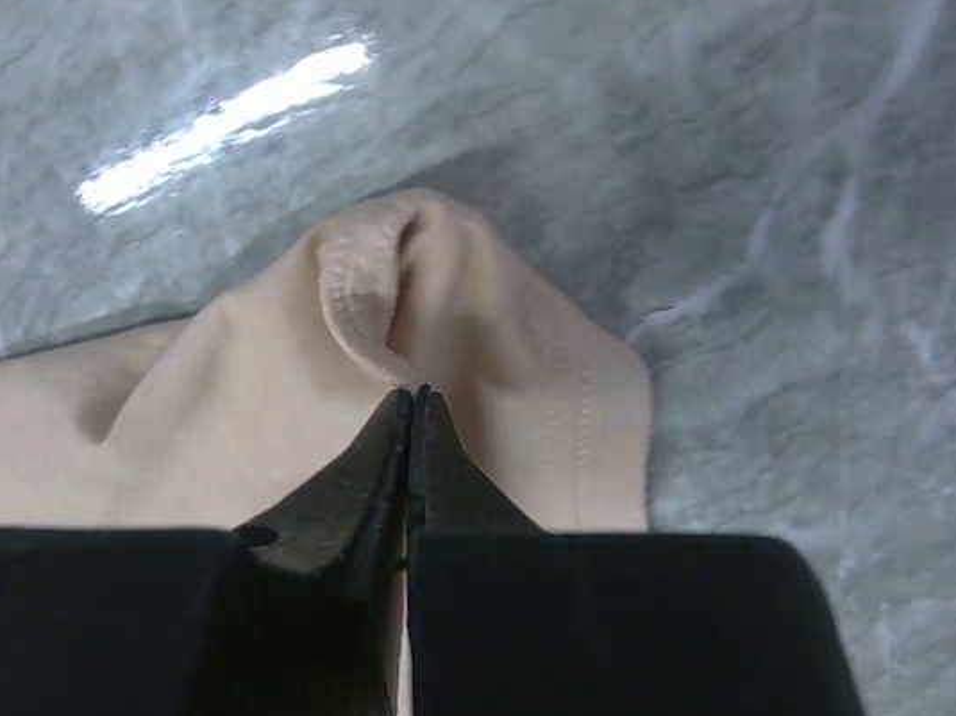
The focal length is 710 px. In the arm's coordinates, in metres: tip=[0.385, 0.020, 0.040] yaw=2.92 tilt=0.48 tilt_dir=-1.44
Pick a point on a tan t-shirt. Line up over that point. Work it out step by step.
Tan t-shirt: at (488, 334)
Spot straight below the gripper: (433, 363)
Error right in the image ≈ 0.013 m
Error up in the image ≈ 0.008 m
Image right, in the arm's axes = (cos(yaw), sin(yaw)) = (cos(2.92), sin(2.92)) = (-0.976, 0.220)
Image up, in the arm's axes = (-sin(yaw), cos(yaw)) = (-0.220, -0.976)
Move = error right × image right + error up × image up = 0.013 × (-0.976, 0.220) + 0.008 × (-0.220, -0.976) = (-0.014, -0.005) m
Target = tip + move = (0.385, 0.020) + (-0.014, -0.005) = (0.371, 0.015) m
Distance to move = √((-0.014)² + (-0.005)²) = 0.015 m
Already lined up (within 0.02 m)? 0.015 < 0.02, so yes
